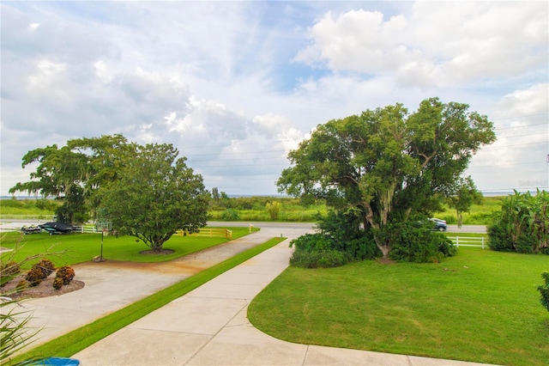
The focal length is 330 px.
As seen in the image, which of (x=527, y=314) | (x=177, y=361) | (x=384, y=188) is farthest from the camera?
(x=384, y=188)

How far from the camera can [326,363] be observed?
19.6ft

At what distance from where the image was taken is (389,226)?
15.1m

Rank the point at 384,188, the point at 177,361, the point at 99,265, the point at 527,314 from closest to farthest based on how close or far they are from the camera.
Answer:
the point at 177,361
the point at 527,314
the point at 384,188
the point at 99,265

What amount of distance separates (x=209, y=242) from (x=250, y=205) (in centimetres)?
3498

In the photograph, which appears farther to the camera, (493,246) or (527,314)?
(493,246)

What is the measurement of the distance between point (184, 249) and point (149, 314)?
525 inches

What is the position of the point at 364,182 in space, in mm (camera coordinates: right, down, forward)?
(3848, -18, 14062)

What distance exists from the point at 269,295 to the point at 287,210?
144 feet

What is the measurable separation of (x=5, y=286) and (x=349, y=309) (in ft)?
40.4

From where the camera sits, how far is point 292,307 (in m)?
9.24

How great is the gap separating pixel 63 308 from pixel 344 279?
9221 mm

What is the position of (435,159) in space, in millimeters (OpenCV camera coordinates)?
(7398, -1085, 15211)

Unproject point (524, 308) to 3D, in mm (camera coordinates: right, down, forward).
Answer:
(6433, 3233, 8508)

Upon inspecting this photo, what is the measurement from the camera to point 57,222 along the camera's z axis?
105 feet

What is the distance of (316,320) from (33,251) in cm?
2112

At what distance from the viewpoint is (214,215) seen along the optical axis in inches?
1916

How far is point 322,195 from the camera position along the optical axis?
16.1 meters

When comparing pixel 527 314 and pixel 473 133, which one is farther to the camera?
pixel 473 133

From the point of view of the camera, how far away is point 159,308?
9.45 meters

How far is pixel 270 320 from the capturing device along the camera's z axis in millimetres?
8219

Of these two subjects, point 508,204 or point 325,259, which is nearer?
point 325,259

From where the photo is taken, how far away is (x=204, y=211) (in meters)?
20.3
